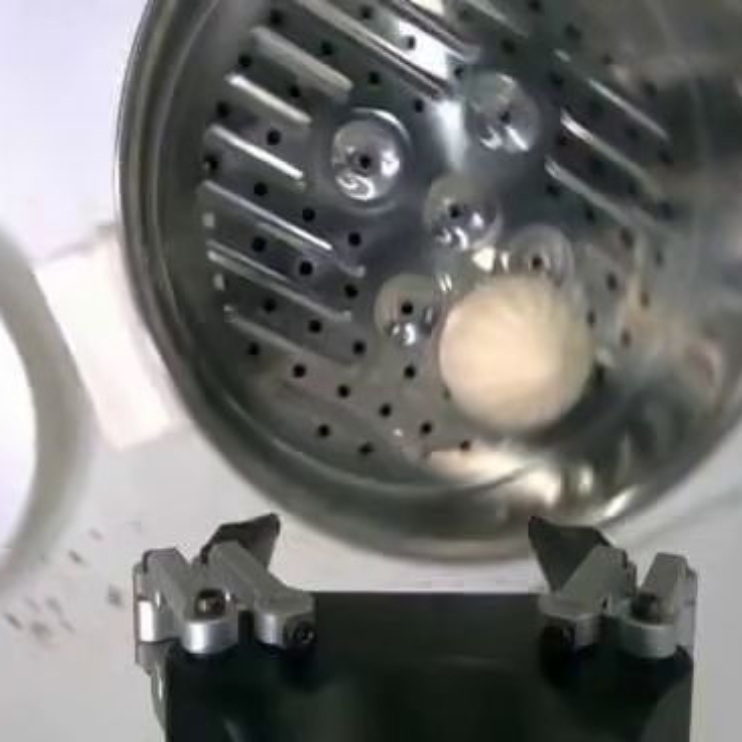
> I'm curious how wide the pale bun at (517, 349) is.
About 7 centimetres.
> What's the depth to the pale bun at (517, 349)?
The depth is 30 centimetres.
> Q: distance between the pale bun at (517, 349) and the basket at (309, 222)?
Approximately 11 centimetres.
